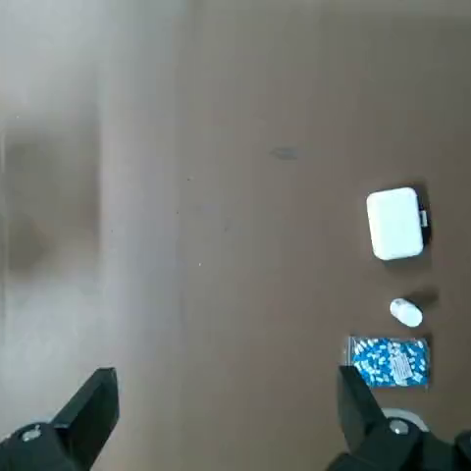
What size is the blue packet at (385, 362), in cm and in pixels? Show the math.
Actual size ~ 13.8 cm
Edge pixels: (346, 362), (429, 362)
Size in the image = 429 - 346 = 83 px
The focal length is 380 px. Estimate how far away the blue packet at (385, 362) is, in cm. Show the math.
Depth = focal length * actual size / size in the image = 380 * 13.8 / 83 = 63.2 cm
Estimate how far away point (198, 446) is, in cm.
65.9
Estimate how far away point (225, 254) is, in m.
0.634
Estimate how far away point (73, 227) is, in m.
0.633
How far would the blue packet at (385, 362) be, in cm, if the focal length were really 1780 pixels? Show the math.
Depth = focal length * actual size / size in the image = 1780 * 13.8 / 83 = 296.0 cm
